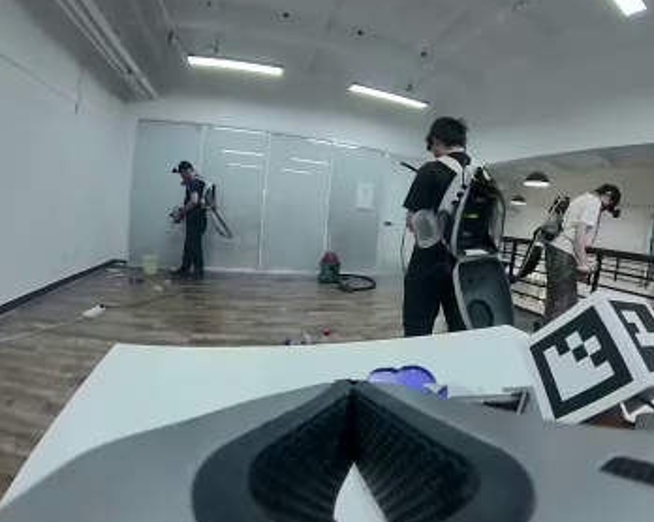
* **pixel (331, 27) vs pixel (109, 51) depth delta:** 92 centimeters
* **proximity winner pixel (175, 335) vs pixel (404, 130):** pixel (175, 335)
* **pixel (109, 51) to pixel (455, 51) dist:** 430 centimeters
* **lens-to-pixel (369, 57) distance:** 334 centimeters
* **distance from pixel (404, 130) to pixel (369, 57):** 164 centimeters
